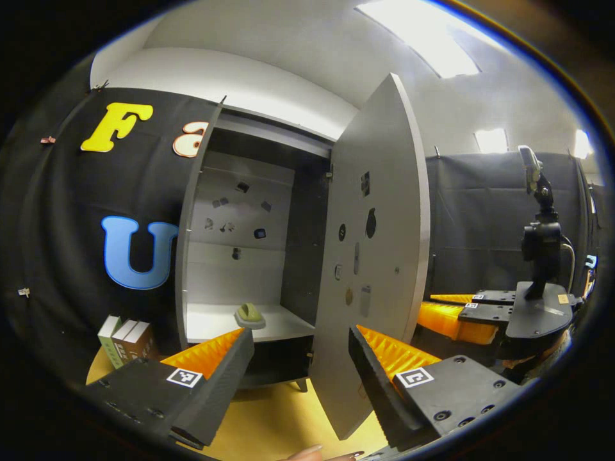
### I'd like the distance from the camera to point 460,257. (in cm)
around 100.4 centimetres

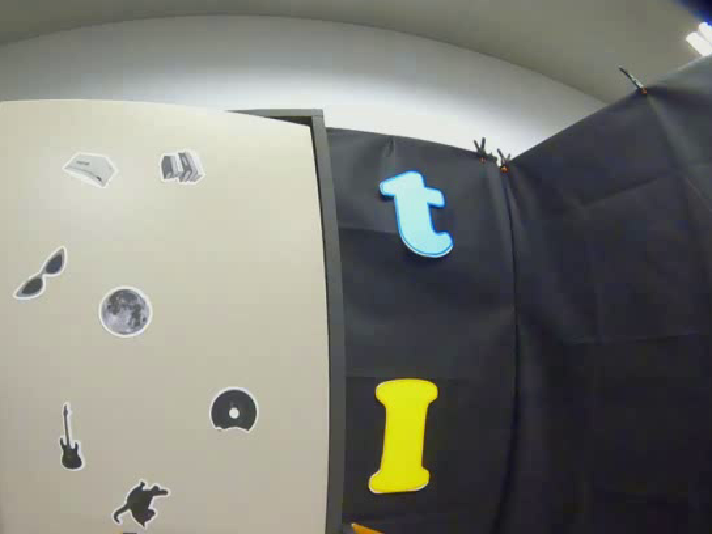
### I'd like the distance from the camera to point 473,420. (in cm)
around 91.3 centimetres

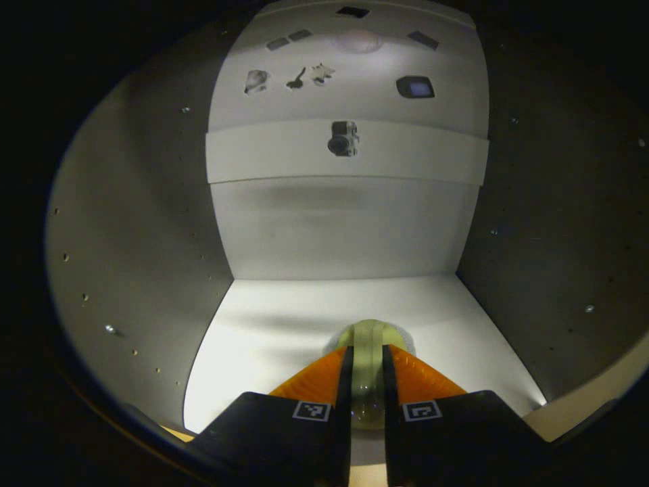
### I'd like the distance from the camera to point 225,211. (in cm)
around 26.1 centimetres

